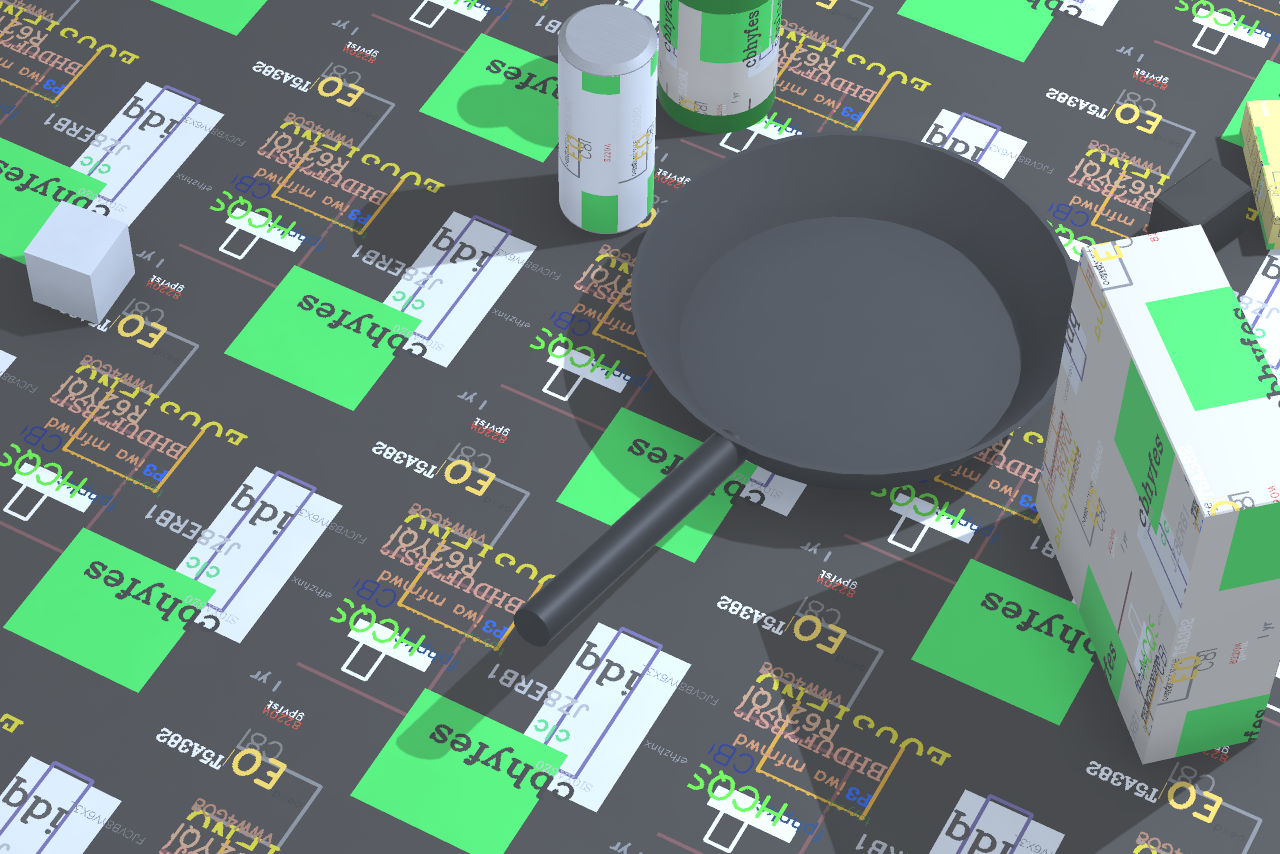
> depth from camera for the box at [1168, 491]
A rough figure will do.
1.5 m.
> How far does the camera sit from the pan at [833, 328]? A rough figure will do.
1.8 m.
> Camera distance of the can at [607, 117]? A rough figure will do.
1.8 m.
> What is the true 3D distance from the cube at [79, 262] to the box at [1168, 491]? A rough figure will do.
0.6 m.
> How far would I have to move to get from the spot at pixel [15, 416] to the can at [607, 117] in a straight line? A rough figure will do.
0.4 m.
